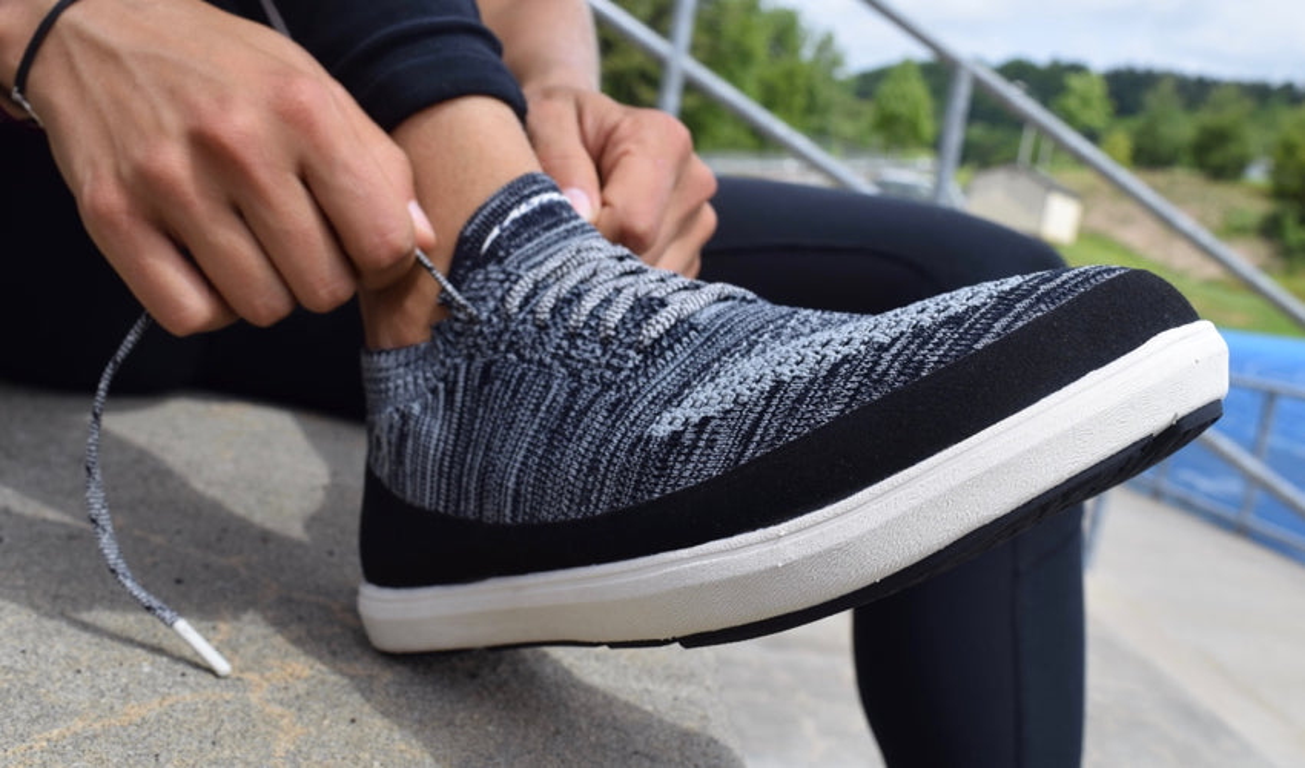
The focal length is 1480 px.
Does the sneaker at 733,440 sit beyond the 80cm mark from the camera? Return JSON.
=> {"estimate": false}
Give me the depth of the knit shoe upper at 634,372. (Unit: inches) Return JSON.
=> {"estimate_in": 19.8}
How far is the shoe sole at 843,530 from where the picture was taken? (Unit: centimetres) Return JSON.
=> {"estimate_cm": 43.8}
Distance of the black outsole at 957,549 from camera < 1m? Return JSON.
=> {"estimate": true}
